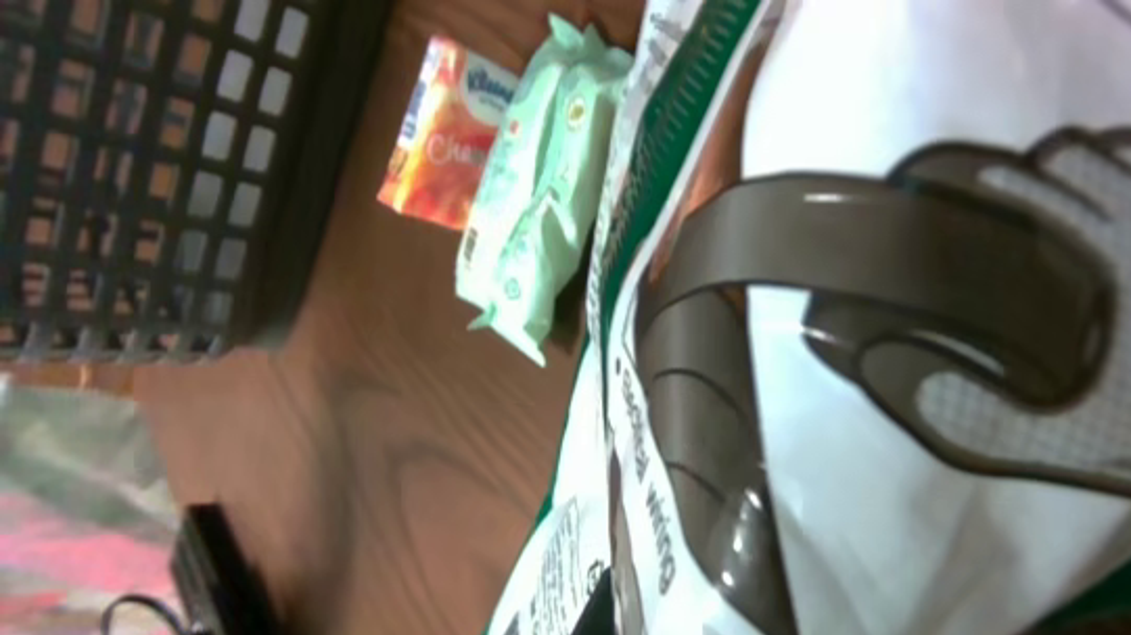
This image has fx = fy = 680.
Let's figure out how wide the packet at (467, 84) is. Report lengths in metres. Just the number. 0.036
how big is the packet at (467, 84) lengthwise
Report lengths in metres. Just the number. 0.071
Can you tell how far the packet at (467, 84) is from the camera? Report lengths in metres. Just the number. 0.279
